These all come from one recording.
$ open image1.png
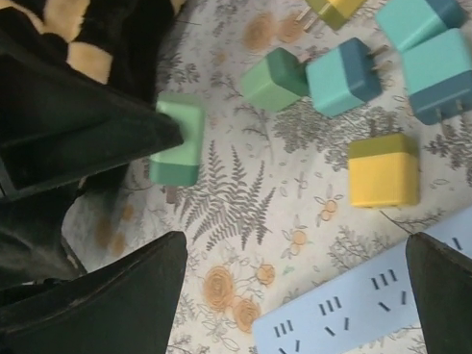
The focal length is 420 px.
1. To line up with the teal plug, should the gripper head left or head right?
right
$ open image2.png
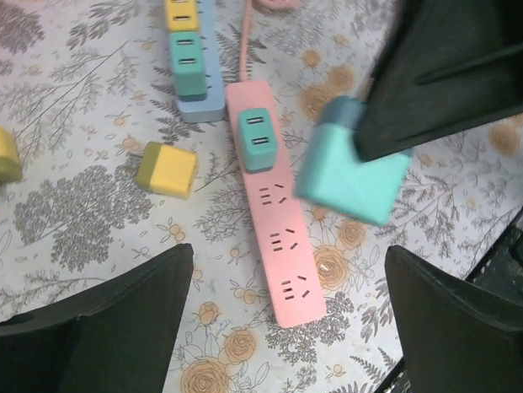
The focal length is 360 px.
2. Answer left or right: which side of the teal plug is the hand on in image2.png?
left
